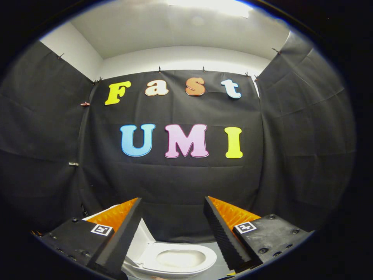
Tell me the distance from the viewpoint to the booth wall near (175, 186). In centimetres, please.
approximately 95.9 centimetres
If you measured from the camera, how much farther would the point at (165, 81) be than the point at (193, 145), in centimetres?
approximately 26.6 centimetres
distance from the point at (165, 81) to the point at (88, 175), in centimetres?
approximately 147.4 centimetres
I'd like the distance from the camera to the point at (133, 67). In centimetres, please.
approximately 162.8 centimetres
